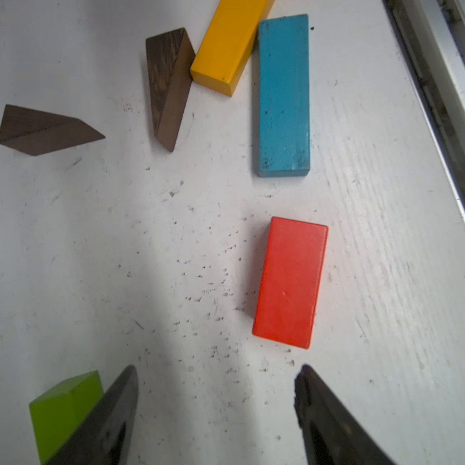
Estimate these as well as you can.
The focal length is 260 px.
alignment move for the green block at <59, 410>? left 0.094 m; down 0.074 m
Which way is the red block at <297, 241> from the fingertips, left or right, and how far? right 0.041 m
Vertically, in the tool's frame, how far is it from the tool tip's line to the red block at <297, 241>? up 0.021 m
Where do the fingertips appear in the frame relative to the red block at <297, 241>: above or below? below
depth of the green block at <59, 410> ~0.156 m
